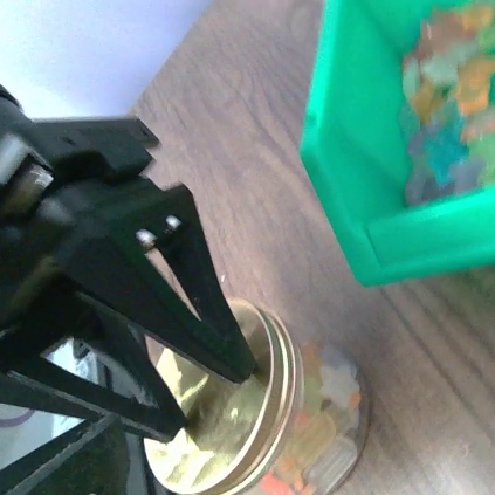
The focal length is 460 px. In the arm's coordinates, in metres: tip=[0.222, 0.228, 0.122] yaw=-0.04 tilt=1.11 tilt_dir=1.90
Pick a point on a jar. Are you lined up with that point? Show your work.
Jar: pixel (325, 435)
Going straight down, the gripper lands at: (486, 493)
Error right in the picture ≈ -0.062 m
Error up in the picture ≈ 0.027 m
Picture right, in the arm's axes = (cos(yaw), sin(yaw)) = (cos(-0.04), sin(-0.04)) = (0.999, -0.040)
Picture up, in the arm's axes = (-sin(yaw), cos(yaw)) = (0.040, 0.999)
Move = error right × picture right + error up × picture up = -0.062 × (0.999, -0.040) + 0.027 × (0.040, 0.999) = (-0.061, 0.029) m
Target = tip + move = (0.222, 0.228) + (-0.061, 0.029) = (0.161, 0.257) m
Length of the move = √((-0.061)² + 0.029²) = 0.068 m
Lined up (within 0.02 m)? 0.068 ≥ 0.02, so no
